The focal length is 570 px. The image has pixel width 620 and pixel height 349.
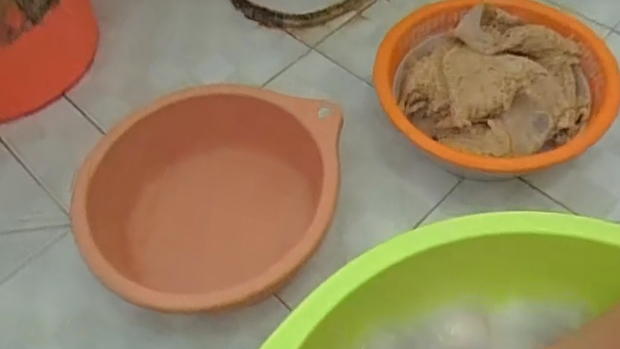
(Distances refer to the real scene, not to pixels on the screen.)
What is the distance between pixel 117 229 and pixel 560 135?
1.633ft

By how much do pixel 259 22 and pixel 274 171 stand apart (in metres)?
0.328

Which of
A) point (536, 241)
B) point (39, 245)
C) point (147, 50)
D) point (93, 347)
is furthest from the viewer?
point (147, 50)

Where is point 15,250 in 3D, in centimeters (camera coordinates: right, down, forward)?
(-34.9, 9.0, 67.9)

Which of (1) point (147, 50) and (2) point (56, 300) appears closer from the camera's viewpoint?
(2) point (56, 300)

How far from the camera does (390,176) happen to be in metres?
0.702

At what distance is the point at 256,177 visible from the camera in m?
0.616

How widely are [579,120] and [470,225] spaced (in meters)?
0.283

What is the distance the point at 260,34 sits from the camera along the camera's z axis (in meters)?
0.853

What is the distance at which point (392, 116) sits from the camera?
2.101 ft

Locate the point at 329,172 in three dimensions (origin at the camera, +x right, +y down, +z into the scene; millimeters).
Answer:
(20, -2, 575)

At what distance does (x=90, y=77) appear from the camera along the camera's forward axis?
821 mm

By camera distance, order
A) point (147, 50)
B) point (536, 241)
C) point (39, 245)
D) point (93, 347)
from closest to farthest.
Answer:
1. point (536, 241)
2. point (93, 347)
3. point (39, 245)
4. point (147, 50)

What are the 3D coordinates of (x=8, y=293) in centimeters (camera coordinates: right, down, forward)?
(-34.4, 13.5, 65.2)

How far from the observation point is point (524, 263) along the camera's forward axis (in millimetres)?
461

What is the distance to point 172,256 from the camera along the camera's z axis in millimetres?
612

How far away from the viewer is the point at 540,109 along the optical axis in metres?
0.659

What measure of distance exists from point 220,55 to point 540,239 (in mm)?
550

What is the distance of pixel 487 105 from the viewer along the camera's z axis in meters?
0.638

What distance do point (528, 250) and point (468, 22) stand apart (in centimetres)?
36.3

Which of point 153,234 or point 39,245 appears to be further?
point 39,245

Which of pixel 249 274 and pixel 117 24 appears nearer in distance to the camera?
pixel 249 274
